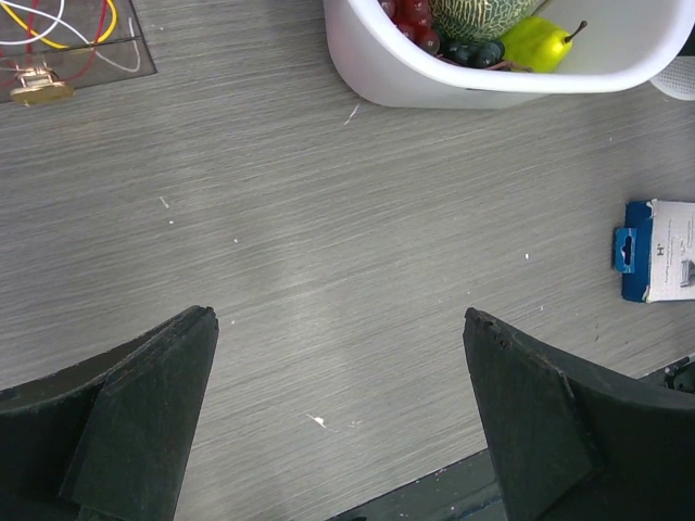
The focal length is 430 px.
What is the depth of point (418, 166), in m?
0.42
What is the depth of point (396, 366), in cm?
42.8
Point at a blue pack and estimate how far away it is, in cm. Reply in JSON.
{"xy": [662, 266], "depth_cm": 47.3}
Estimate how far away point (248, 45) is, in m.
0.37
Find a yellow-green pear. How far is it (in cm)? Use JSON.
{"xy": [538, 37], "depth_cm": 36.0}
